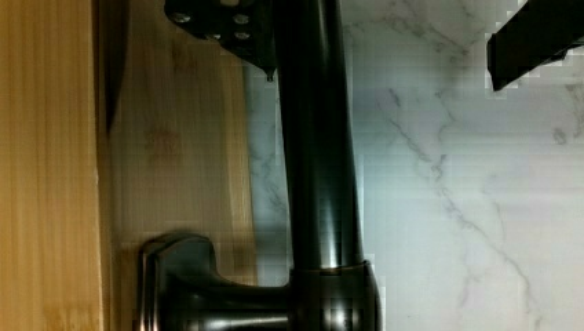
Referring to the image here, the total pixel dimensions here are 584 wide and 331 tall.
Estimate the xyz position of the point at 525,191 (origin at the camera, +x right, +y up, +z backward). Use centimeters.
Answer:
(10.6, -1.4, -20.0)

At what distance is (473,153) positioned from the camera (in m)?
0.205

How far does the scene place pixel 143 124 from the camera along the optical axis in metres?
0.124

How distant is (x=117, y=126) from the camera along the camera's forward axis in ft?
0.355

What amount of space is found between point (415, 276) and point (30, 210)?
16.7cm

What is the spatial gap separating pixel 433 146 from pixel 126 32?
0.485ft

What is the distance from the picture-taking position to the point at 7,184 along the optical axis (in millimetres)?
93

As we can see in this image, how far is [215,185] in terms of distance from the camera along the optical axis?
17.7cm

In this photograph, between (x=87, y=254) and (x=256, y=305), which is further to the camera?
(x=256, y=305)

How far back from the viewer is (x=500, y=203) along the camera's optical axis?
0.661 ft

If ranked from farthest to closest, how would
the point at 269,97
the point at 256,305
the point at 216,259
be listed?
the point at 269,97 > the point at 216,259 > the point at 256,305

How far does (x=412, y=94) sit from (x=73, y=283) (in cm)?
17.0

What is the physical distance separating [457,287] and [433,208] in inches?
1.51

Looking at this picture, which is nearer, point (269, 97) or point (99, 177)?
point (99, 177)

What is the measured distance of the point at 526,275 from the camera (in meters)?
0.198

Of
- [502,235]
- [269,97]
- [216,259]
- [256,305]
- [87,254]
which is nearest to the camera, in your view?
[87,254]

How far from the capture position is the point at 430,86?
0.690ft

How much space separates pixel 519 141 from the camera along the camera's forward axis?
0.202 meters

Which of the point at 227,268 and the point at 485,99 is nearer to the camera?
the point at 227,268

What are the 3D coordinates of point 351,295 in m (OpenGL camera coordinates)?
(0.015, -0.038, -0.119)

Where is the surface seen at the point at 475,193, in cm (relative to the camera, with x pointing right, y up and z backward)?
(8.5, -1.6, -20.3)

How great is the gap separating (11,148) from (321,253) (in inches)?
3.15

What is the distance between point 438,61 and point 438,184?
0.060 metres
